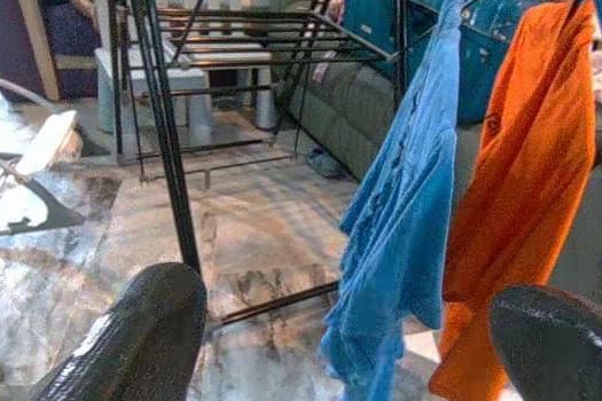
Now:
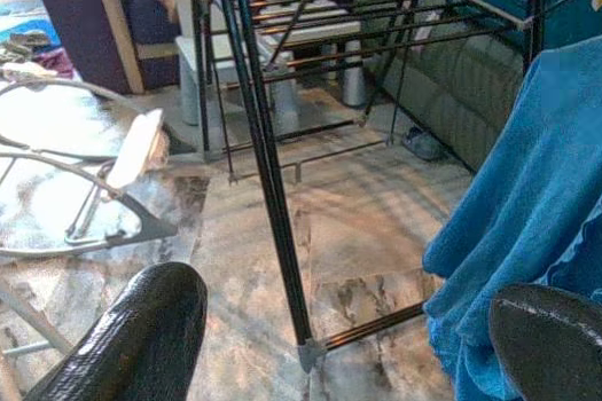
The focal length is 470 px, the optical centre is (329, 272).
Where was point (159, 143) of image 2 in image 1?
[72, 140]
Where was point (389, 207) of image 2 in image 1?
[290, 214]
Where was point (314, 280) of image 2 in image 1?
[216, 270]
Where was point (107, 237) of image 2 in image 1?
[9, 224]
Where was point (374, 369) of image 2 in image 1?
[265, 345]
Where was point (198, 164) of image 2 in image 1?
[111, 167]
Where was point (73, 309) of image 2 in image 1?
out of view
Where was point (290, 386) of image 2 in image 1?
hidden
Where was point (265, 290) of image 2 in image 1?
hidden
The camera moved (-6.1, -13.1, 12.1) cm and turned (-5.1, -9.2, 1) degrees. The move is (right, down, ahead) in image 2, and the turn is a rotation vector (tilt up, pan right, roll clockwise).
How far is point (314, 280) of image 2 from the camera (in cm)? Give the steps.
Match in image 1: (216, 270)
Lens distortion: small
Corrected for the turn = (216, 270) rotated by (5.1, 9.2, -1) degrees = (293, 230)
Parallax in y = 230 - 280 = -50 px
Pixels from centre = 230 - 272 = -42 px
Depth = (focal length * move down - pixels from centre * move ahead) / parallax = (470 * (-13.1) - (-42) * 12.1) / (-50) = (-6157 - (-508.2)) / (-50) = -5648.8 / (-50) = 113.0 cm
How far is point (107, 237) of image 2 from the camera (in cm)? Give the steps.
Match in image 1: (9, 224)
Lens distortion: small
Corrected for the turn = (9, 224) rotated by (5.1, 9.2, -1) degrees = (105, 192)
Parallax in y = 192 - 237 = -45 px
Pixels from centre = 192 - 272 = -80 px
Depth = (focal length * move down - pixels from centre * move ahead) / parallax = (470 * (-13.1) - (-80) * 12.1) / (-45) = (-6157 - (-968)) / (-45) = -5189 / (-45) = 115.3 cm
